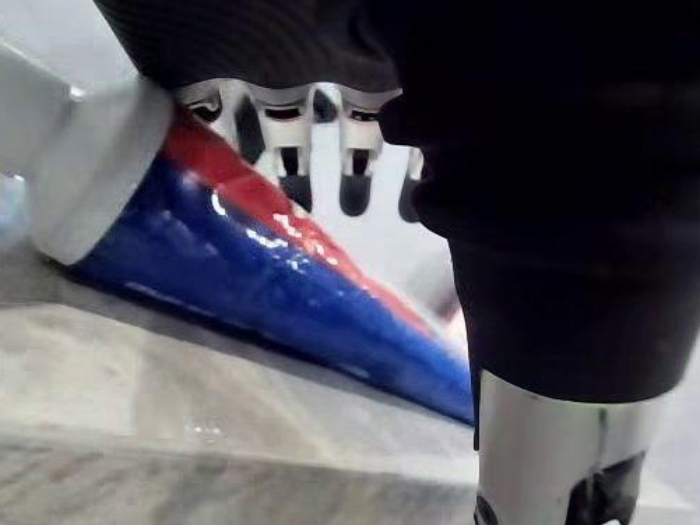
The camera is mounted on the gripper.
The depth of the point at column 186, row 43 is 66 millimeters.
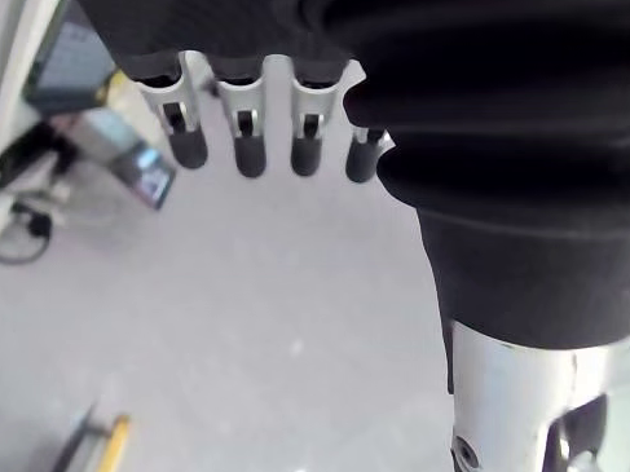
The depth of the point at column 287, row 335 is 866 millimeters.
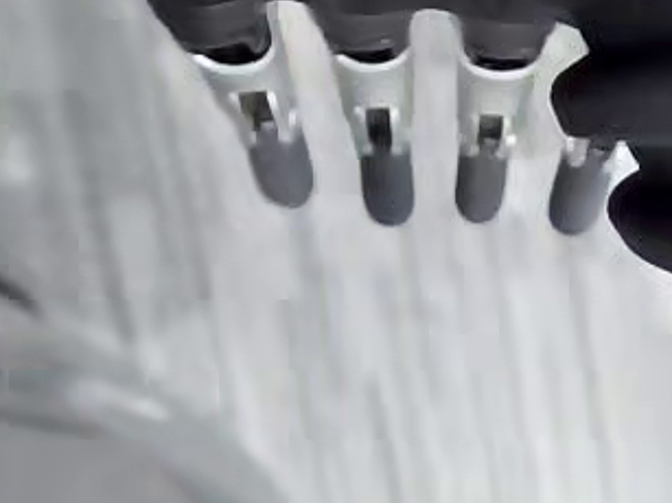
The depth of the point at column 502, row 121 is 163 millimeters.
